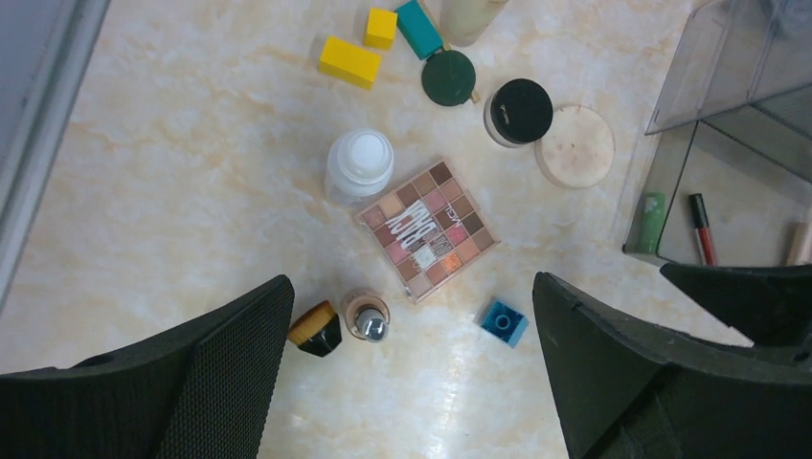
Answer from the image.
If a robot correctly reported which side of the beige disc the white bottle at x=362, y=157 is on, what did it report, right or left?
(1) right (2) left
(2) left
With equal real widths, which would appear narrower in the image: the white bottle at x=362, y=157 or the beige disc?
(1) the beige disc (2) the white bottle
(1) the beige disc
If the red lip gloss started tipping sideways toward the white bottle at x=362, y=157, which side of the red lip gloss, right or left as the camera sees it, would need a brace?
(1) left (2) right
(1) left
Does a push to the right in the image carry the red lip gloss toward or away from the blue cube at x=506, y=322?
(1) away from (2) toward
(1) away from
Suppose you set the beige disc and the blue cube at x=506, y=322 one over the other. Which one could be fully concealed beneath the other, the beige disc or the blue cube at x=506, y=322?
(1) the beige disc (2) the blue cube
(2) the blue cube
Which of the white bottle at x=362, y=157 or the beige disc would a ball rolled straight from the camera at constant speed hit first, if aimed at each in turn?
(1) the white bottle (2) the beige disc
(1) the white bottle
